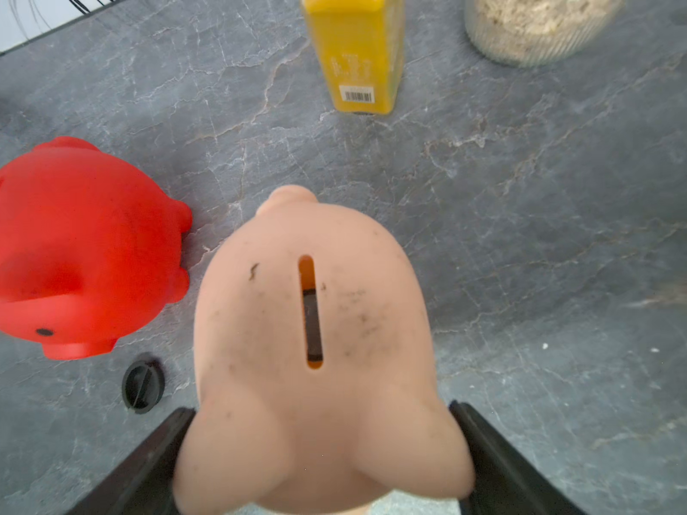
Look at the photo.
1. Is point [17, 56] more in the foreground than point [390, 46]? Return JSON.
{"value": false}
2. Is point [129, 444] more in the foreground than point [335, 18]? Return JSON.
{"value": false}
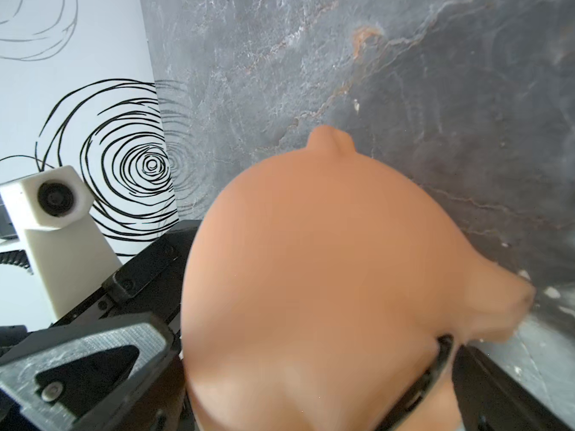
3. Is point [160, 105] more in the foreground than point [222, 124]? Return JSON.
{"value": false}
4. Is point [518, 423] more in the foreground than point [468, 351]? Return JSON.
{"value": true}
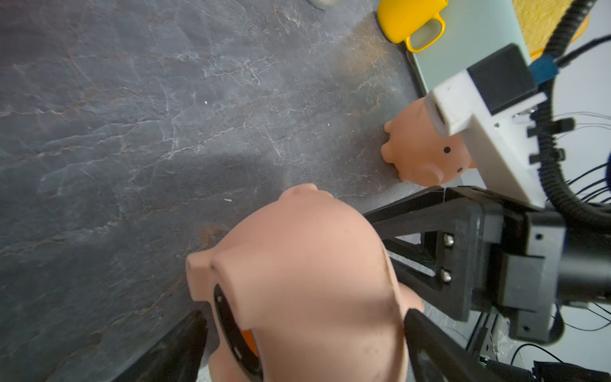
5. Is point [109, 307] more in the foreground than point [424, 84]? Return JSON.
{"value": true}
6. Is point [212, 64] more in the foreground than point [94, 103]? Return JSON.
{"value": false}
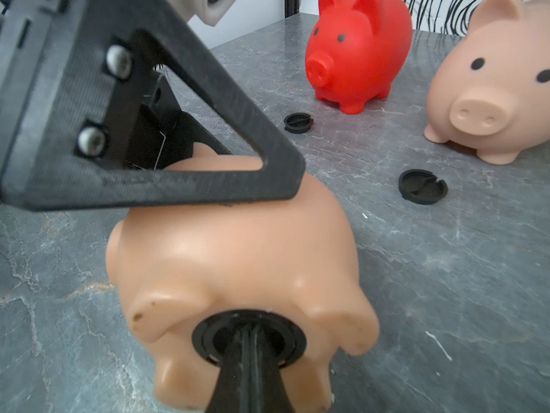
7. Is point [258, 243] more in the foreground than the red piggy bank at [357, 53]? Return JSON.
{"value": true}
8. Is point [400, 25] more in the foreground than point [458, 26]? Return JSON.
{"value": true}
